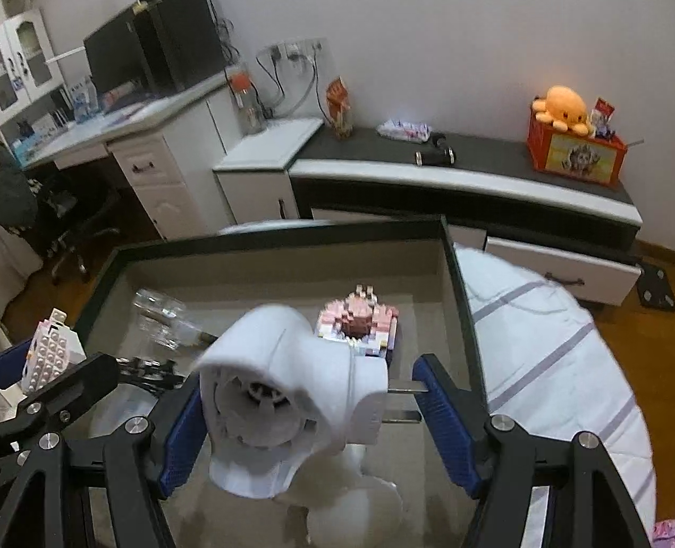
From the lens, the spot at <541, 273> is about 882mm away.
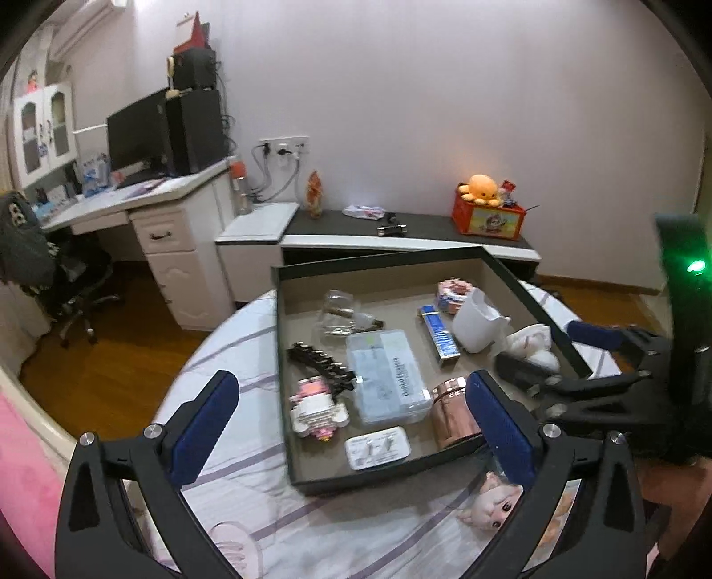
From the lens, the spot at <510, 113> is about 939mm away.
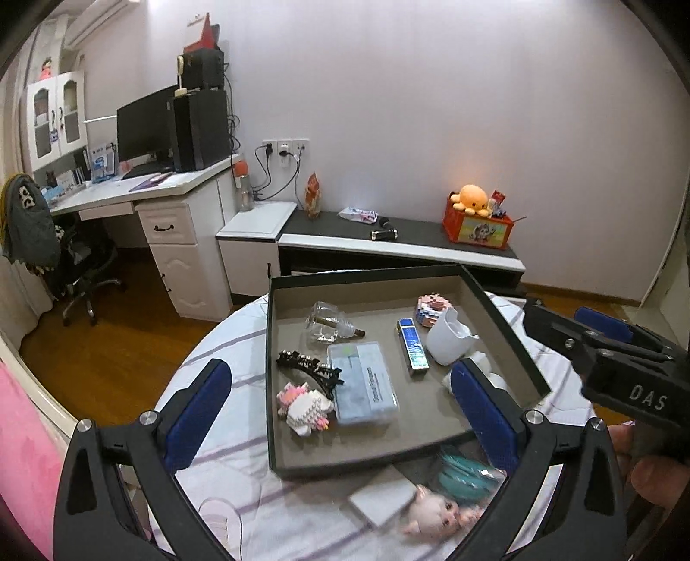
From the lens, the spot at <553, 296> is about 1481mm away.
